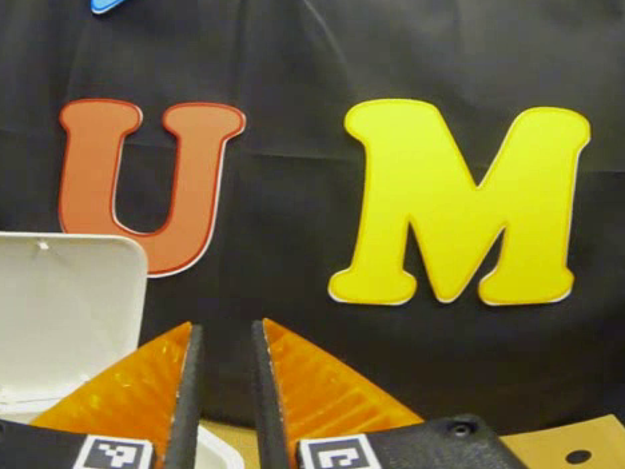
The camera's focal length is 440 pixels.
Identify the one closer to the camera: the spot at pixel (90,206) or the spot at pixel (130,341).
The spot at pixel (130,341)
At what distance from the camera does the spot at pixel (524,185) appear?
51 cm
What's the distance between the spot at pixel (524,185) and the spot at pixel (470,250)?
12 cm
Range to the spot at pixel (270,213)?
56 cm
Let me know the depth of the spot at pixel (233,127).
55 cm
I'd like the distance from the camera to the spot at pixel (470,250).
53 cm
